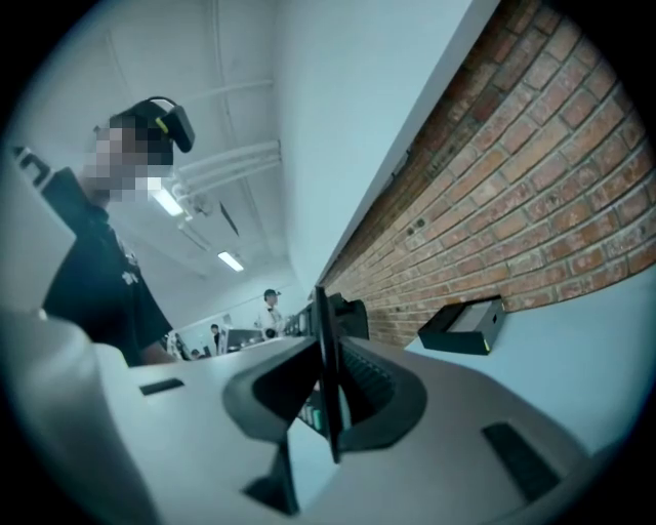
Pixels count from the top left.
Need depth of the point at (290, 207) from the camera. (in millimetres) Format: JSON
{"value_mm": 2014}

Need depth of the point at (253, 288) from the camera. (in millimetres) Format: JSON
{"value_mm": 4365}

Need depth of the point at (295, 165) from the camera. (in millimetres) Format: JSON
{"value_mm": 1235}

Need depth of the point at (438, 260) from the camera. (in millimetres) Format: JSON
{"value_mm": 545}

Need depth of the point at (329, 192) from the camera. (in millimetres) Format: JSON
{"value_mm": 881}

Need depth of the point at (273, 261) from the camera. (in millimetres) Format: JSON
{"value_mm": 4755}

